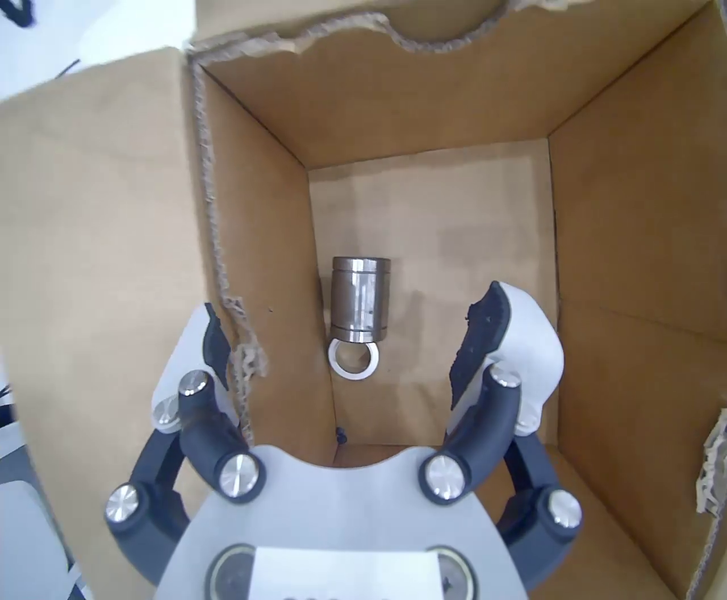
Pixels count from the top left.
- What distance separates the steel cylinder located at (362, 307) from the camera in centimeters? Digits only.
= 21.4
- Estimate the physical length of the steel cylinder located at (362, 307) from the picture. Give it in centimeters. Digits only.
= 6.9
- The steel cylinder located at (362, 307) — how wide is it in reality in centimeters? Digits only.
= 4.8
